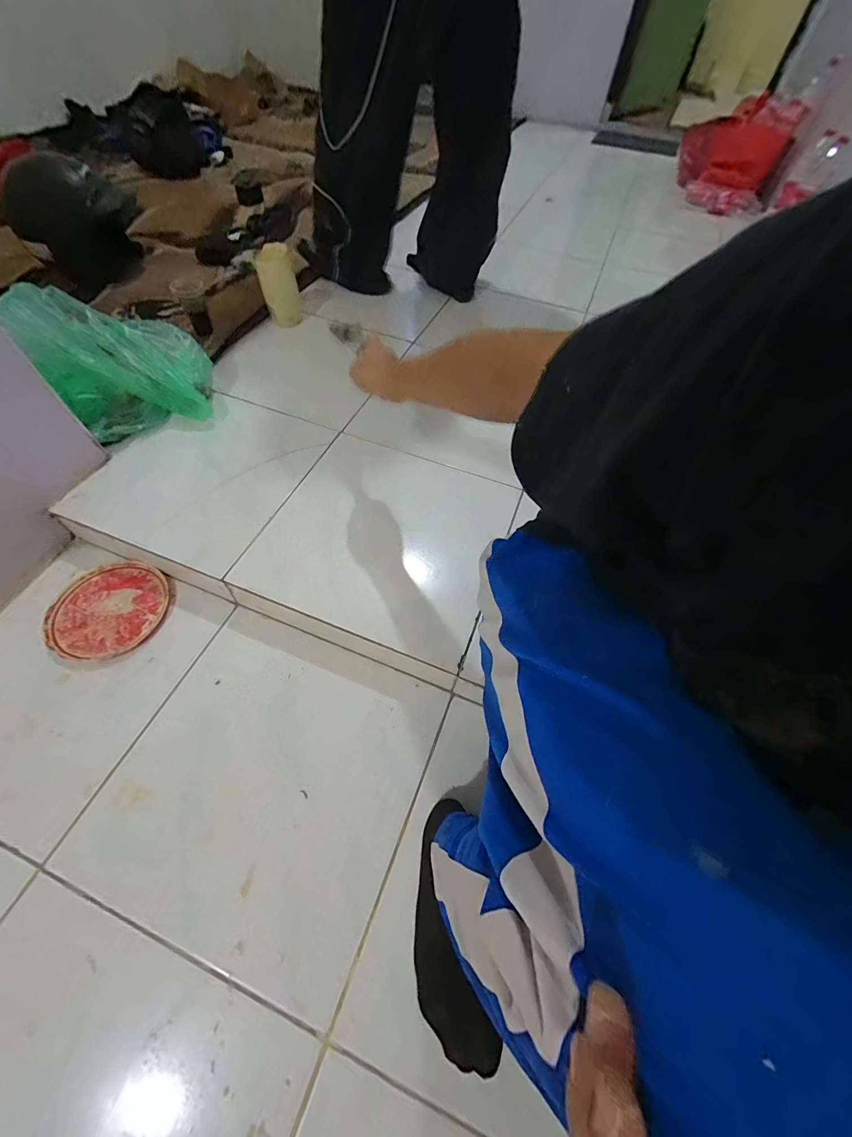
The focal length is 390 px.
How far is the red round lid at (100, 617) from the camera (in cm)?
66.2
